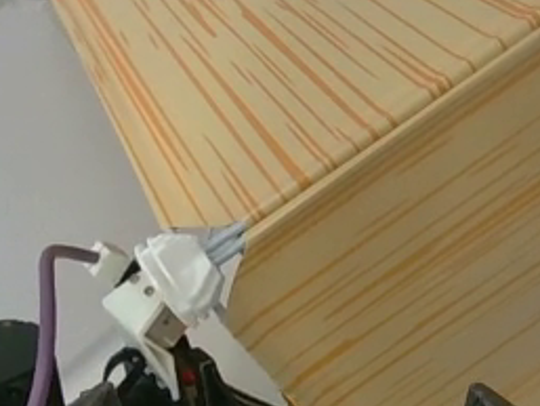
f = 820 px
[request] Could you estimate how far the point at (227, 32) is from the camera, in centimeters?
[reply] Maybe 39.3 centimeters.
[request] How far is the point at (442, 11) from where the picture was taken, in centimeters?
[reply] It's about 32.3 centimeters away.
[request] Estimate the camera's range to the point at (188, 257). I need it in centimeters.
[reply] Maybe 28.3 centimeters.
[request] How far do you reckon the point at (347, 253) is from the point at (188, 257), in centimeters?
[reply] Best guess: 6.4 centimeters.
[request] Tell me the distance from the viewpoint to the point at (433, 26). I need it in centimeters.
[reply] About 32.0 centimeters.
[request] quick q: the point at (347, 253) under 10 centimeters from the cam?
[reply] No
